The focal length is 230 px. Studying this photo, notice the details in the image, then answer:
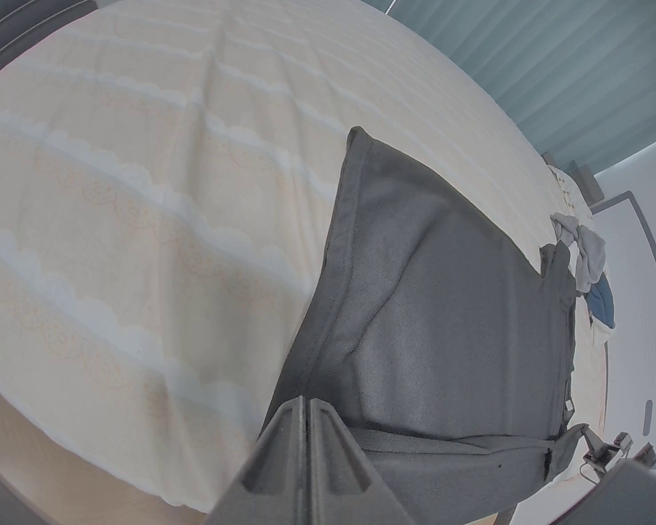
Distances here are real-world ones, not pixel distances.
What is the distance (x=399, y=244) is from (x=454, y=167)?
0.630 feet

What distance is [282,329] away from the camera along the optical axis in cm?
11.8

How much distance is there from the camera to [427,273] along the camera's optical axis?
0.571 feet

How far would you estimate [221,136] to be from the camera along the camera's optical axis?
0.468ft

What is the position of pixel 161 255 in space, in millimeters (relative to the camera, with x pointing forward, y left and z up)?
(101, 85, 5)

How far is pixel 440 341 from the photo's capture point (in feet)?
0.52

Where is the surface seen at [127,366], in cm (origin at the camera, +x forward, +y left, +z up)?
(7.7, 9.3, -4.7)

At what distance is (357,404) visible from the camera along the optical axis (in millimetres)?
115

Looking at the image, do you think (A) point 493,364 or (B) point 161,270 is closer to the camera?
(B) point 161,270

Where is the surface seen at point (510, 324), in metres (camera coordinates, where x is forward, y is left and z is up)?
(0.219, -0.208, -0.064)

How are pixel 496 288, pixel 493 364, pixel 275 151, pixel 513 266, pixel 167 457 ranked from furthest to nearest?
1. pixel 513 266
2. pixel 496 288
3. pixel 493 364
4. pixel 275 151
5. pixel 167 457

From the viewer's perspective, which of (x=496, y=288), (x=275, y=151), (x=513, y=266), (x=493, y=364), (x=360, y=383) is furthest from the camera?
(x=513, y=266)

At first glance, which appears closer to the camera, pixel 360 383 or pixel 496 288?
pixel 360 383

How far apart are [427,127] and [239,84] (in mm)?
245

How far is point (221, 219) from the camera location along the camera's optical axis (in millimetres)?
123

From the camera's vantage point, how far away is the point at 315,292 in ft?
0.42

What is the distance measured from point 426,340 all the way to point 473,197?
0.719ft

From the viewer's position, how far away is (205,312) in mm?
103

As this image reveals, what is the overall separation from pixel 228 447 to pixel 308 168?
181 mm

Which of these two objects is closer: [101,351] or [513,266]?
[101,351]

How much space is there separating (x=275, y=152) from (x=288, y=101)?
0.07 meters

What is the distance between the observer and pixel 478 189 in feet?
0.95

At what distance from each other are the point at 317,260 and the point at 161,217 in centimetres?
9.4
